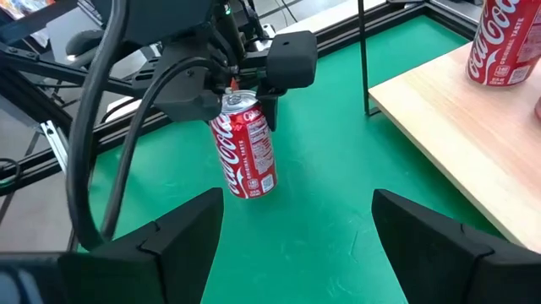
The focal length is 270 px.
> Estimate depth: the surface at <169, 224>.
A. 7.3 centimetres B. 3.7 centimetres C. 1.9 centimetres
A.
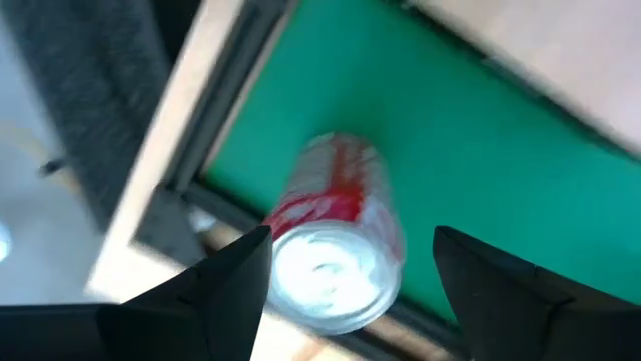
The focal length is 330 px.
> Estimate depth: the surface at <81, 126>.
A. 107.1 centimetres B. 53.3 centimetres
B.
